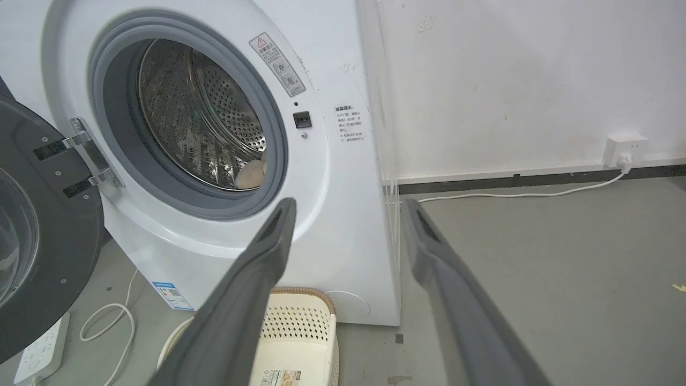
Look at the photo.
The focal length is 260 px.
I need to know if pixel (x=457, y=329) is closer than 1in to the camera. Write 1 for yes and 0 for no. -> 0
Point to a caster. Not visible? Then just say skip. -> skip
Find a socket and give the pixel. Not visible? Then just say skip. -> (x=625, y=144)
